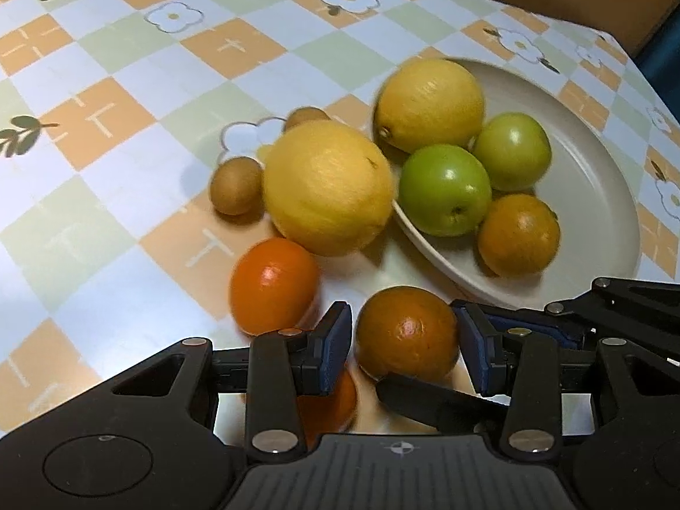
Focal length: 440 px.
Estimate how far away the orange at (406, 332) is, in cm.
16.0
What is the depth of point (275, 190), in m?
0.172
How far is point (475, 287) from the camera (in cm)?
19.7
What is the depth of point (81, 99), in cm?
19.9
